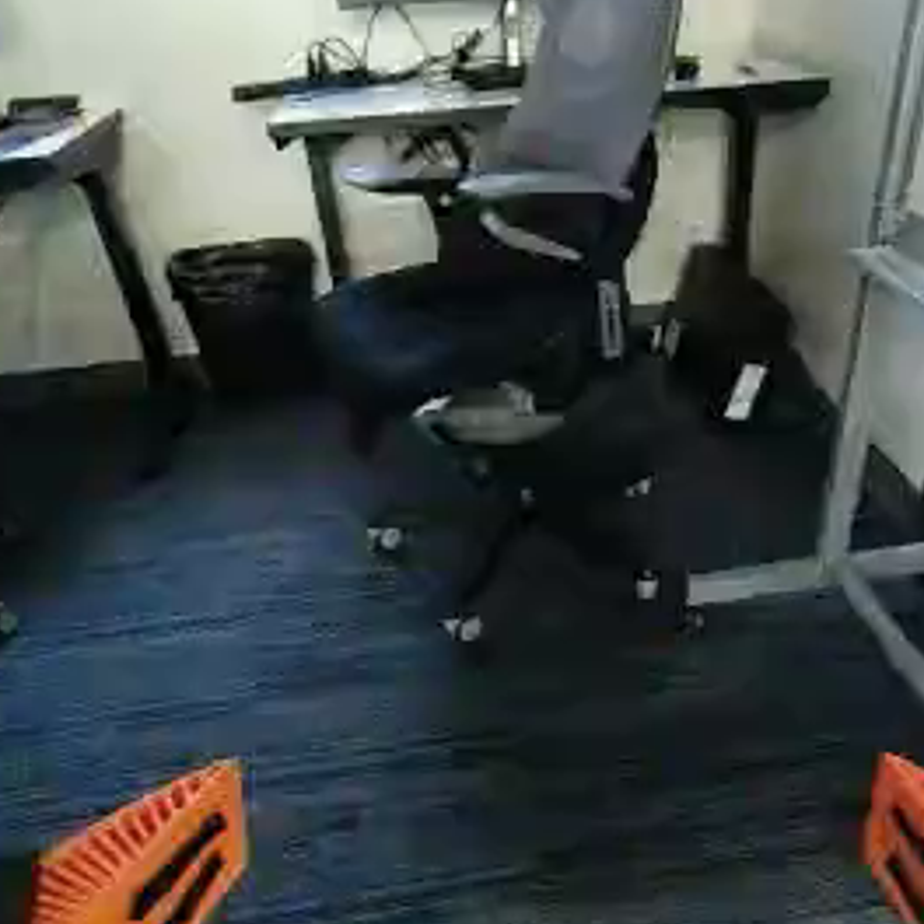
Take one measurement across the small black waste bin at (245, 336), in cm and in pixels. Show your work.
True span ≈ 40.8 cm
Edge pixels: (240, 244), (249, 398)
Span in pixels = √((249 - 240)² + (398 - 244)²) = 154 px
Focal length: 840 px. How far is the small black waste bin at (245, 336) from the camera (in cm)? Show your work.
Distance from the camera = focal length × true span / span in pixels = 840 × 40.8 / 154 = 222.5 cm
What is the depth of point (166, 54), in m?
2.030
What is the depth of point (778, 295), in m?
2.295
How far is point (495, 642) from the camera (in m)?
1.555
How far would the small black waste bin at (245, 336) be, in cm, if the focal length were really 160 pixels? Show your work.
Distance from the camera = focal length × true span / span in pixels = 160 × 40.8 / 154 = 42.4 cm
